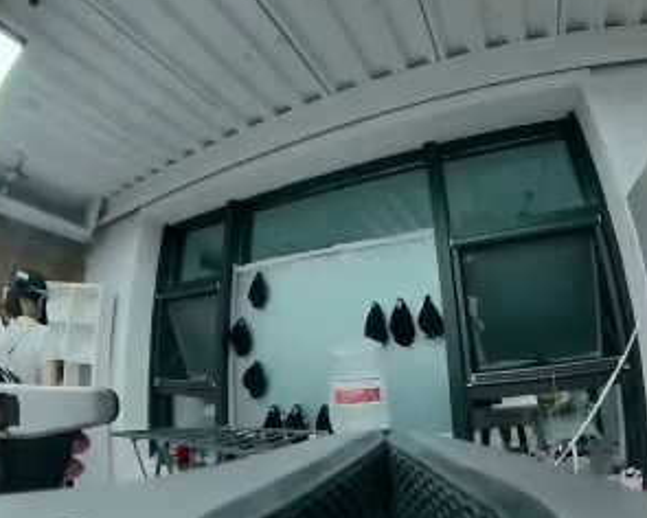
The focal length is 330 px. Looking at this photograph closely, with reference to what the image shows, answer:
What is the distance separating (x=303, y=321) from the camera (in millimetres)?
2305

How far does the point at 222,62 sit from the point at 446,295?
1.930 meters

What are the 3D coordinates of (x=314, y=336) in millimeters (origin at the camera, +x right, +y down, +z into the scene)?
(-67, 526, 2226)

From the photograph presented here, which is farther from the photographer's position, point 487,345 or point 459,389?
point 487,345

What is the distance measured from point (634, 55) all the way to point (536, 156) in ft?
2.948

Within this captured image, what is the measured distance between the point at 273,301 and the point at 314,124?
51.29 inches

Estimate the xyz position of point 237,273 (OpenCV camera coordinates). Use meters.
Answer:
(-0.704, 0.115, 2.748)

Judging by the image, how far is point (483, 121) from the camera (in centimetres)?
185.2

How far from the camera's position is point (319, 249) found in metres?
2.470

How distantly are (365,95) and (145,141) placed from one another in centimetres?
181.0

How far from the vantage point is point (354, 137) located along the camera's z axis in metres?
2.105

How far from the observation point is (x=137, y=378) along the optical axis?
9.160ft

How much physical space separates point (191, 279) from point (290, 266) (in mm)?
1112

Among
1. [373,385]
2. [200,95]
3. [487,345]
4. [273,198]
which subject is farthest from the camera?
[273,198]

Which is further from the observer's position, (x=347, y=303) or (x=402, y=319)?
(x=347, y=303)

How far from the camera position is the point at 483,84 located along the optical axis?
1666mm

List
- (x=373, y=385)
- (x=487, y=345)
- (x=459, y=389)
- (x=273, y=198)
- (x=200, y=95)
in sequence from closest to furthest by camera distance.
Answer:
(x=373, y=385) < (x=459, y=389) < (x=487, y=345) < (x=200, y=95) < (x=273, y=198)

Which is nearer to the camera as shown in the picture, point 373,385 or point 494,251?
point 373,385

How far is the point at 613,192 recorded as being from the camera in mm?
1263

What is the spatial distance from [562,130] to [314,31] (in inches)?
65.74

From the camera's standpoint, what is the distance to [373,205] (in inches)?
92.35

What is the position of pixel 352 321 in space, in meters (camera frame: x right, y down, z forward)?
(0.178, 0.404, 2.111)

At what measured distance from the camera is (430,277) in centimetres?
191.1
